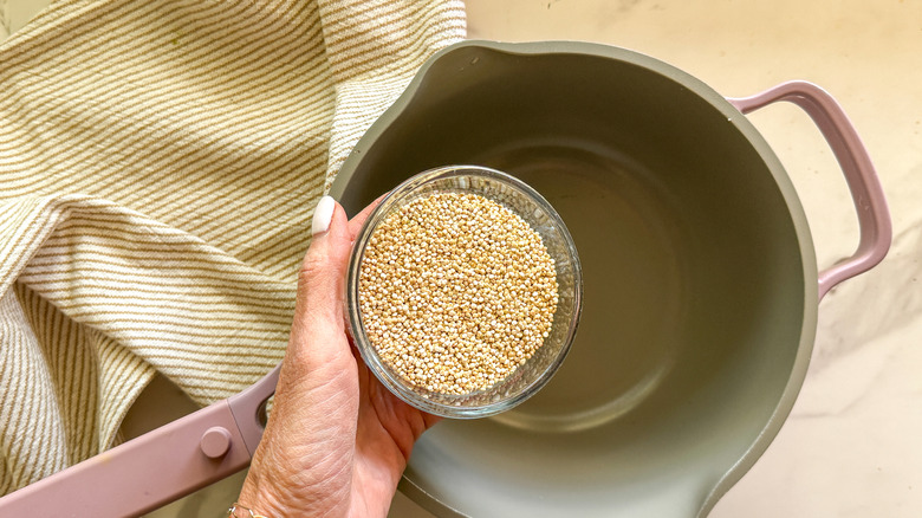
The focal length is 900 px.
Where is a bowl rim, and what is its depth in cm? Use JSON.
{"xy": [356, 313], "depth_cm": 36.5}
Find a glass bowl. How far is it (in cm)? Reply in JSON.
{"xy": [564, 282], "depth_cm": 40.7}
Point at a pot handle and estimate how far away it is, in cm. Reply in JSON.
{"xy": [850, 168], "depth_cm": 39.8}
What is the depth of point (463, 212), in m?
0.39
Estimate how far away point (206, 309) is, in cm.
41.7
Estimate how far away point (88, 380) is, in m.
0.42
